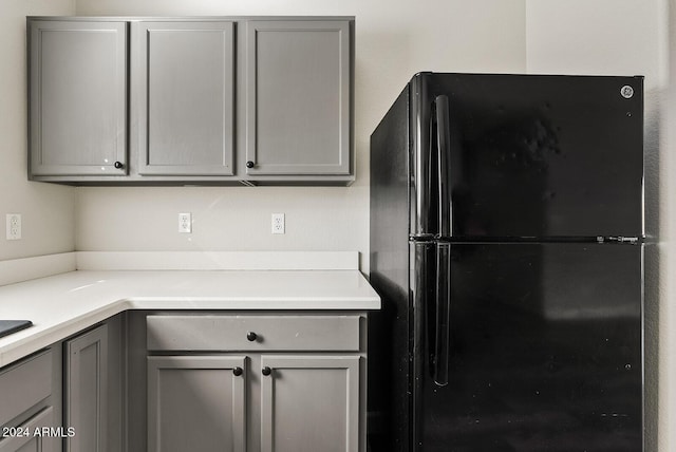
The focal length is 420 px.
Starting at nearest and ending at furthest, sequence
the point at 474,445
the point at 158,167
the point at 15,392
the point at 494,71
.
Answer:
1. the point at 15,392
2. the point at 474,445
3. the point at 158,167
4. the point at 494,71

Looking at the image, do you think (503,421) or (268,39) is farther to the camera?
(268,39)

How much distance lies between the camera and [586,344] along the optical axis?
126 cm

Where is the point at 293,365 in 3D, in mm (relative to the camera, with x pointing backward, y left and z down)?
(-1575, 167, 522)

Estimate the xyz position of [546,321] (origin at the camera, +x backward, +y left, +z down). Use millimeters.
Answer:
(-1258, -621, 285)

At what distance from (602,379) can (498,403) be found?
327mm

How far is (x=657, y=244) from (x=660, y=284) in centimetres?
13

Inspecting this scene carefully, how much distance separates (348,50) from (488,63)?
2.93ft

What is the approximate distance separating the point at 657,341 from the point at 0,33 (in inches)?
110

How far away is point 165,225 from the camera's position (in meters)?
2.31

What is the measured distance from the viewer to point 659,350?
134 cm

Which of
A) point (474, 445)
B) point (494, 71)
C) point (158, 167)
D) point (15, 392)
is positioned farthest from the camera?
point (494, 71)

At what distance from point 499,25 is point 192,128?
175 centimetres

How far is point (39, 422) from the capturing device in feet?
3.82

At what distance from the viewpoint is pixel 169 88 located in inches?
76.7

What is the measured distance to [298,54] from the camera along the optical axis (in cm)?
195

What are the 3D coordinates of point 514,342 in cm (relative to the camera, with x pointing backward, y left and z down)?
(-125, -52, 35)

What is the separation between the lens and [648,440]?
54.4 inches

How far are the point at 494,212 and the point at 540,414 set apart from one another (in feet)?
2.03

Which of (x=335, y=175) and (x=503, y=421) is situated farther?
(x=335, y=175)

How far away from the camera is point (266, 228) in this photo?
232cm

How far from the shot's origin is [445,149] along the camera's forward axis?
1215 mm
